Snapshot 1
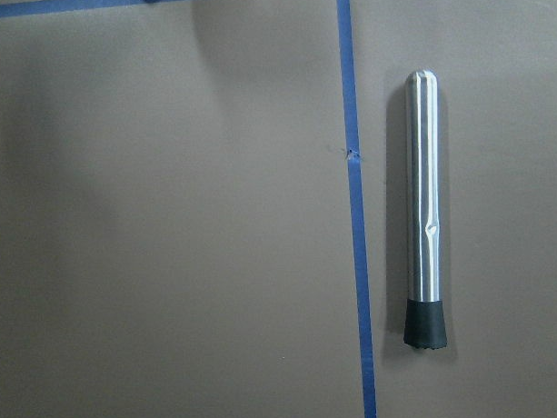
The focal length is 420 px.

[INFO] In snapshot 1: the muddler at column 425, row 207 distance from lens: 31.7 cm.
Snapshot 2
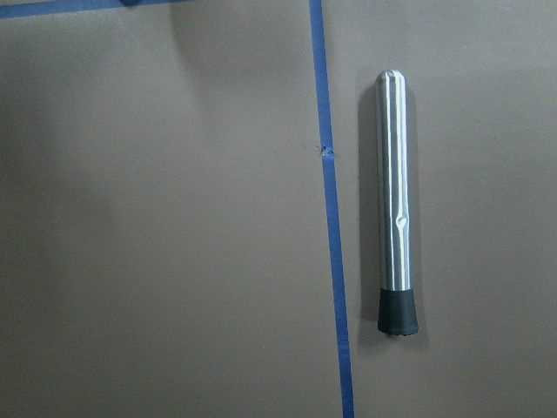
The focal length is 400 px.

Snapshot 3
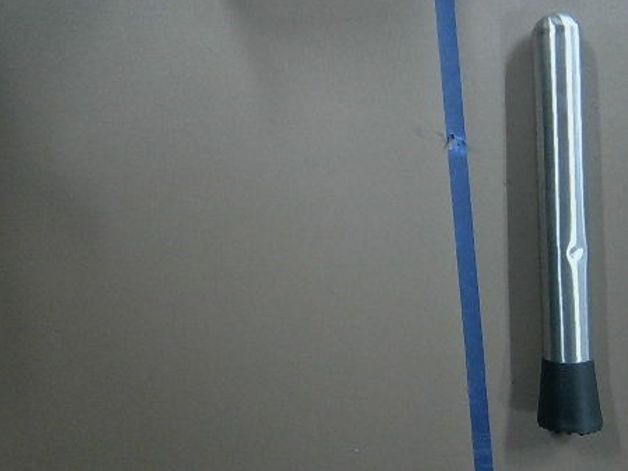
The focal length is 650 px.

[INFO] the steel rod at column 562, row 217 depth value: 31.5 cm.
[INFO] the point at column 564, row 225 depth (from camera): 31.5 cm.
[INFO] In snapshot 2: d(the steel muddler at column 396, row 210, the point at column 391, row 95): 9.0 cm.
